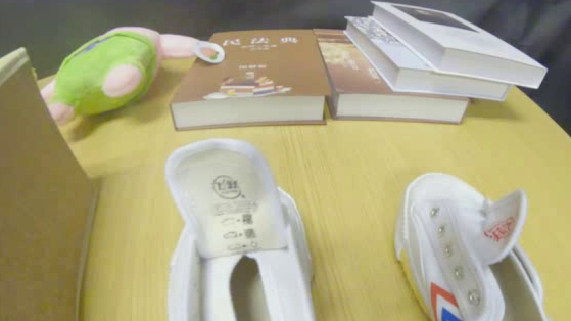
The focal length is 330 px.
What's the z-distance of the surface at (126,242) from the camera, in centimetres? 25 centimetres.
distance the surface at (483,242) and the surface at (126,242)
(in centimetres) 27 centimetres.
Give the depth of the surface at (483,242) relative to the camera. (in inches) 6 inches.
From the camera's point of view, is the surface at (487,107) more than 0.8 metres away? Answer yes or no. No.
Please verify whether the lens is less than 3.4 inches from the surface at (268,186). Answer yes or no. No.
